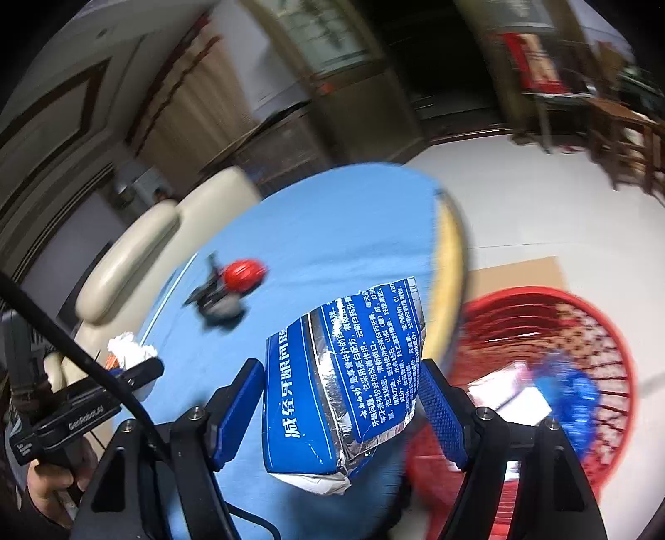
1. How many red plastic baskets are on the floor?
One
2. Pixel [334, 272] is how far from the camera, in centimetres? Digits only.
31
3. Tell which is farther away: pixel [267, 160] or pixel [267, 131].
pixel [267, 160]
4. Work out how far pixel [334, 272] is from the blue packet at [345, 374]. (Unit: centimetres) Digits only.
22
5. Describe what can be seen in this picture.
A gripper with two black jaws and blue pads holds up a shiny packet with white Chinese writing on it. Behind it are a table with a light blue cover, a cream padded chair and a red plastic basket with some wrappers inside. A hand holding another black device shows at the left, and there are wooden furniture and a doorway further back.
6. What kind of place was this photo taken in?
A room inside a home
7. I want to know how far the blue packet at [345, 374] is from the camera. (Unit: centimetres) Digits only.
9
